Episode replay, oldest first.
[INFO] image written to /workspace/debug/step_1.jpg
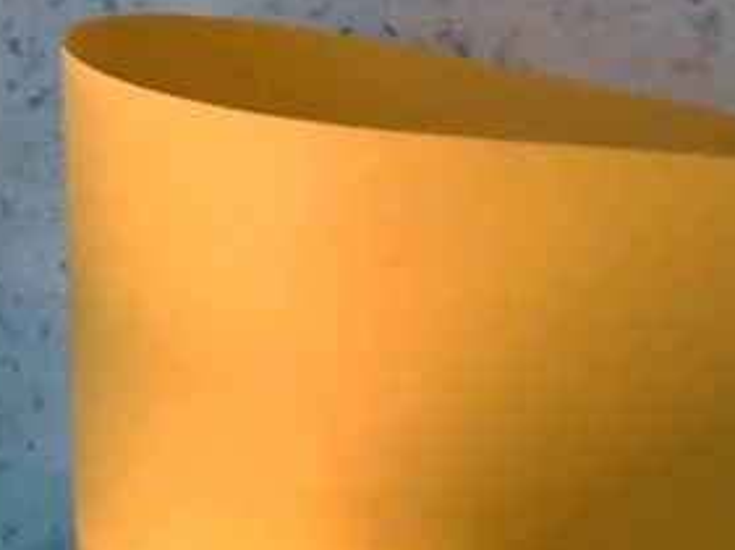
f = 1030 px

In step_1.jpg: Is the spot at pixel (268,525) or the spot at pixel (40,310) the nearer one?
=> spot at pixel (268,525)
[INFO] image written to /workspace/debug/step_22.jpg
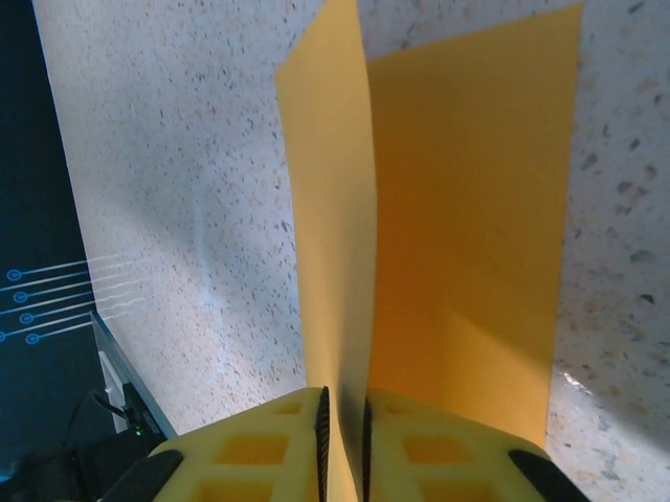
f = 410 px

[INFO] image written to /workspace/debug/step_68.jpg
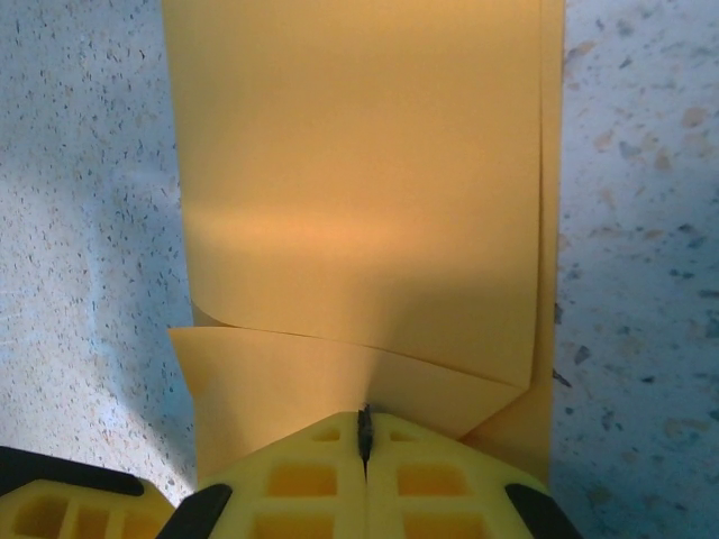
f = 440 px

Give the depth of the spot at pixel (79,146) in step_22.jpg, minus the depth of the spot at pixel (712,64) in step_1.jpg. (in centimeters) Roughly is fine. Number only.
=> 39
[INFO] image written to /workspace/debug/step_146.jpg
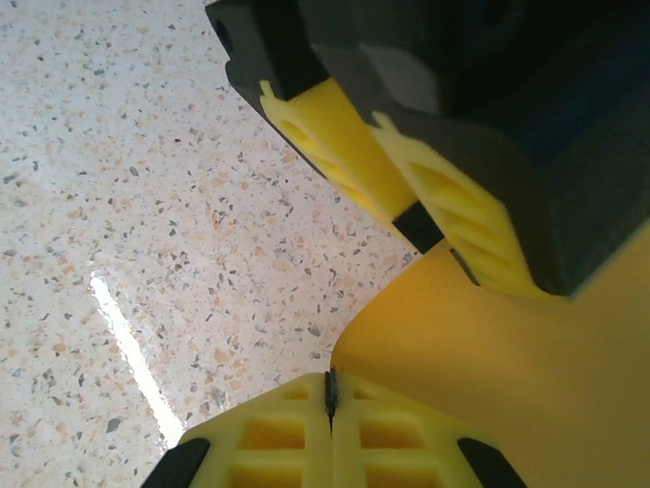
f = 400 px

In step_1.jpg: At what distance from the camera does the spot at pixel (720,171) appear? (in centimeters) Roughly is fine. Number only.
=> 8
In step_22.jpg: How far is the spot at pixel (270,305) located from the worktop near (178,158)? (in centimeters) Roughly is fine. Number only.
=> 11
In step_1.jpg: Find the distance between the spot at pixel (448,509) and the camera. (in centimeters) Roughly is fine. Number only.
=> 9
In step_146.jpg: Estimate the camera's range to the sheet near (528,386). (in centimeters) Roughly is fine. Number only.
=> 12
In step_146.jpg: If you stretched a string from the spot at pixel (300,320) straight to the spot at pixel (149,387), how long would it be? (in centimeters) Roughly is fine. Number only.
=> 5
